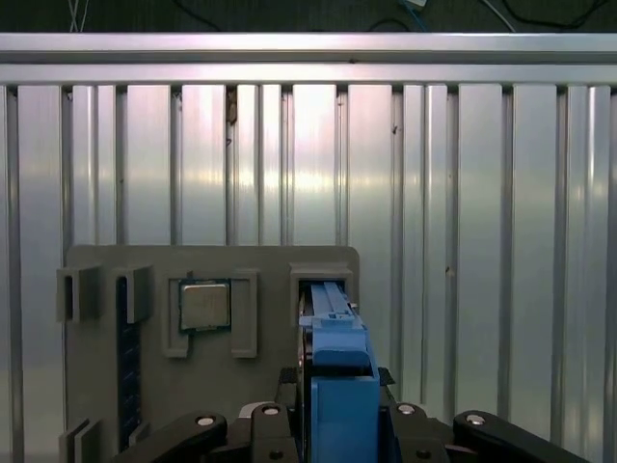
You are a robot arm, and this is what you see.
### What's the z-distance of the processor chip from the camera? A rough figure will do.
26 cm.

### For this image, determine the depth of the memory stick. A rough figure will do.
25 cm.

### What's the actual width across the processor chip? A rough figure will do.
3 cm.

